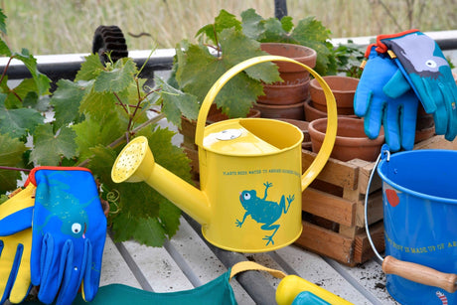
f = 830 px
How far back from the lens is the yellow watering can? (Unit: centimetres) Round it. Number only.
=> 111
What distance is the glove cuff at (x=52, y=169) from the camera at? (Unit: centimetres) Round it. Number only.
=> 109
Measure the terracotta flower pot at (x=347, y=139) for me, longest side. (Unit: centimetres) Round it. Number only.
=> 11
